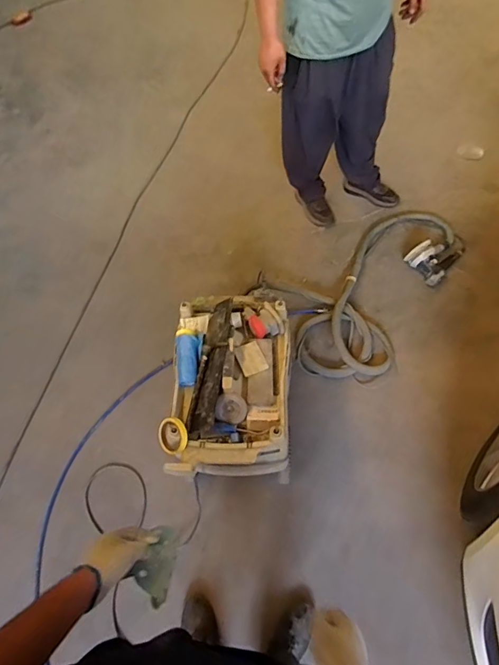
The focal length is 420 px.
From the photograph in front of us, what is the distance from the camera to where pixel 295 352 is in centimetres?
167.7

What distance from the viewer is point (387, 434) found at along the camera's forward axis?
1.480 m

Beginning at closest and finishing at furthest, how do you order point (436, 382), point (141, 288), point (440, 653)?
1. point (440, 653)
2. point (436, 382)
3. point (141, 288)

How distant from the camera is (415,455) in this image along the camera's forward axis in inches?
55.92

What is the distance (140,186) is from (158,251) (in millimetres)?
510

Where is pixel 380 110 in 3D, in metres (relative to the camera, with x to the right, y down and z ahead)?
(0.553, -0.935, 1.756)

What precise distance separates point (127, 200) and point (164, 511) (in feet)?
5.114

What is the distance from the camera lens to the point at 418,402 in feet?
4.874

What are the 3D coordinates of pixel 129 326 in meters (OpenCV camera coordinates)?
(-0.524, -0.024, 1.818)

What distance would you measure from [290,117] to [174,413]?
4.029 ft

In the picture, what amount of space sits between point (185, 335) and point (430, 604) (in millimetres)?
1133

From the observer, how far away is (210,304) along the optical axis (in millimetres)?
1323

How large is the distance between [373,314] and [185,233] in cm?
98.4

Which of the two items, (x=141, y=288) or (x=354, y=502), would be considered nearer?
(x=354, y=502)

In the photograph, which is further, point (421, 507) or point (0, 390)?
point (0, 390)

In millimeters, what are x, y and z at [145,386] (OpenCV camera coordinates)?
(-421, 216, 1682)

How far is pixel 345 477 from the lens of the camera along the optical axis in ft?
4.865

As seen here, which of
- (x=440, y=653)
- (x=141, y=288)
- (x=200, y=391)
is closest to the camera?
(x=200, y=391)

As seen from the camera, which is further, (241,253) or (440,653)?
(241,253)

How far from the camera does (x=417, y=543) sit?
4.448 feet

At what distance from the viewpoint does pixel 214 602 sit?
4.293ft

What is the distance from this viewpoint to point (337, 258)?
1960 mm

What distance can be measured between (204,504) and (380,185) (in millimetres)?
1628
